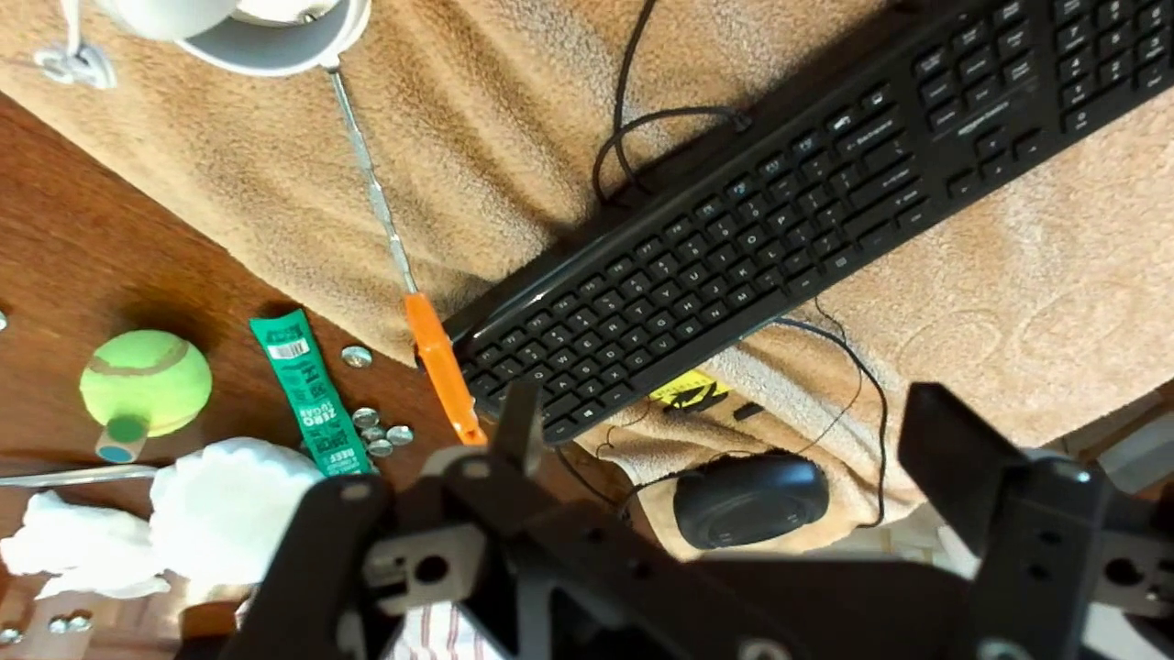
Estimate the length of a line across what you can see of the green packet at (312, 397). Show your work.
Actual size ≈ 3.1 cm
Endpoints: (291, 407), (335, 387)
Size in pixels = √((335 − 291)² + (407 − 387)²) = 48 px
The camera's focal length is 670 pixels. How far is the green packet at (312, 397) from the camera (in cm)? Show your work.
Distance from the camera = focal length × actual size ÷ size in pixels = 670 × 3.1 ÷ 48 = 43.3 cm
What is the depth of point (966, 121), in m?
0.35
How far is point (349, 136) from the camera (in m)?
0.33
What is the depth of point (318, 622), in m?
0.08
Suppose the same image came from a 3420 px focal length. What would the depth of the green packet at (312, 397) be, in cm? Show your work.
Distance from the camera = focal length × actual size ÷ size in pixels = 3420 × 3.1 ÷ 48 = 220.9 cm
